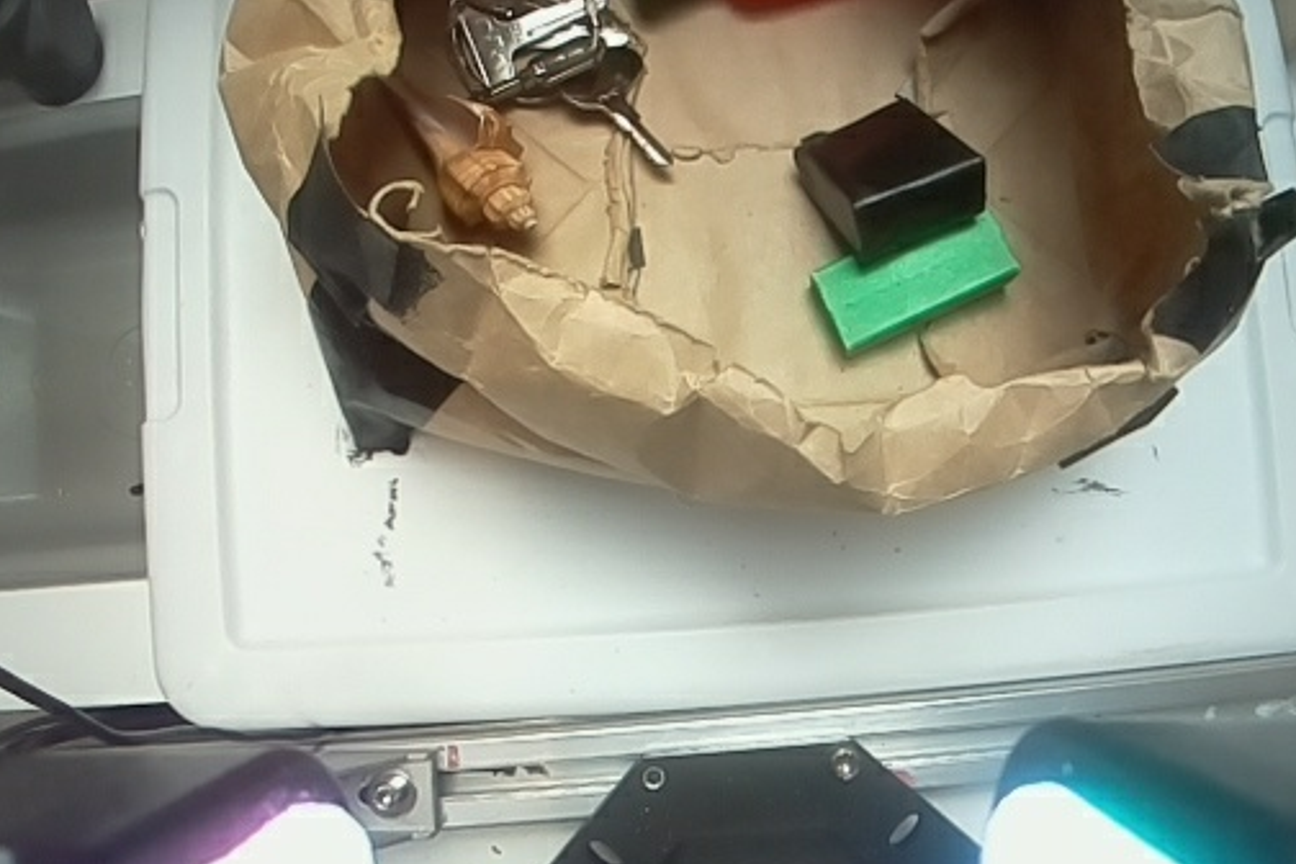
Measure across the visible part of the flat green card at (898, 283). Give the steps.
True size ≈ 6.1 cm
Edge pixels: (828, 316), (1003, 235)
Size in pixels = √((1003 - 828)² + (316 - 235)²) = 193 px
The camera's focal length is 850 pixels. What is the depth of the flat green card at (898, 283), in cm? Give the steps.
Depth = focal length × true size / size in pixels = 850 × 6.1 / 193 = 26.9 cm
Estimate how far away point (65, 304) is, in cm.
31.0
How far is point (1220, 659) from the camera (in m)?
0.276
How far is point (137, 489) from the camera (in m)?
0.301
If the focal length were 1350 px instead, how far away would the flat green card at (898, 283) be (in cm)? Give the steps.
Depth = focal length × true size / size in pixels = 1350 × 6.1 / 193 = 42.7 cm
